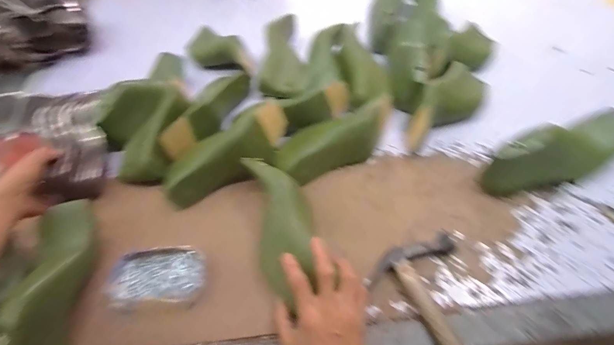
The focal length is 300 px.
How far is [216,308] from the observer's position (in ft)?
1.315

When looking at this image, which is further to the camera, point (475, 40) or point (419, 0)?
point (419, 0)

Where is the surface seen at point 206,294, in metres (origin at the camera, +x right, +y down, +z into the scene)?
(-0.137, 0.166, 0.404)

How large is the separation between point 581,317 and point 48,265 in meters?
0.654

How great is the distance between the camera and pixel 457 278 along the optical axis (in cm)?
38.7

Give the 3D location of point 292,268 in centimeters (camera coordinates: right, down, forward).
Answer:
(-1.8, 11.8, 36.5)

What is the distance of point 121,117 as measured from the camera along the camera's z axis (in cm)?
53.5

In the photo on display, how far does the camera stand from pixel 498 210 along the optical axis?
43.7 centimetres

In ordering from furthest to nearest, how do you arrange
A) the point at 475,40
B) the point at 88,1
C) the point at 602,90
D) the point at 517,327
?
the point at 88,1 → the point at 602,90 → the point at 475,40 → the point at 517,327

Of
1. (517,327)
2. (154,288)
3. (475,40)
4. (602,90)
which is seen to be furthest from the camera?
(602,90)

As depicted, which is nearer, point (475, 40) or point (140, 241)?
point (140, 241)

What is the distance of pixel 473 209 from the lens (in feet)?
1.446

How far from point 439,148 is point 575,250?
0.748 ft

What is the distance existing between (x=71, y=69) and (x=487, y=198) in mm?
1230

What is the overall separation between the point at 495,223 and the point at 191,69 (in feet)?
2.143

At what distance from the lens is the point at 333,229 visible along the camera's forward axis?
0.427 metres

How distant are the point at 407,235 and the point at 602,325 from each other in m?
0.233

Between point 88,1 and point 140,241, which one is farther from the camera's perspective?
point 88,1

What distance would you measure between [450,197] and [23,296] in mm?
559

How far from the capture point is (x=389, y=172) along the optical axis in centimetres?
49.0

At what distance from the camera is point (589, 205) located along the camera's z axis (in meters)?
0.430

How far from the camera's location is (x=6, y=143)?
1.858 ft

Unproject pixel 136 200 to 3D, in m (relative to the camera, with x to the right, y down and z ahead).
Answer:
(-0.296, 0.048, 0.514)
